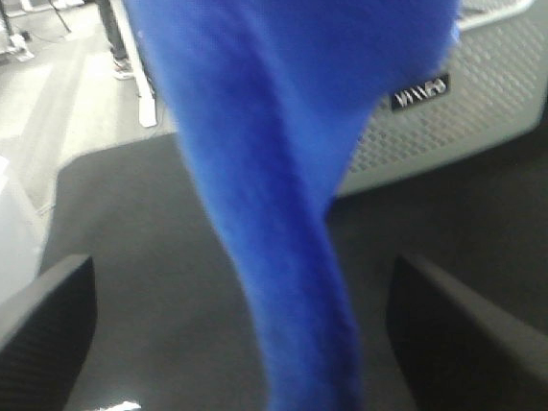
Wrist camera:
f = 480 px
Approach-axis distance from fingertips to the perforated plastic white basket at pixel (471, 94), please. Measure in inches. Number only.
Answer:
13.6
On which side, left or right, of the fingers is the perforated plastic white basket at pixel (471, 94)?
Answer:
right
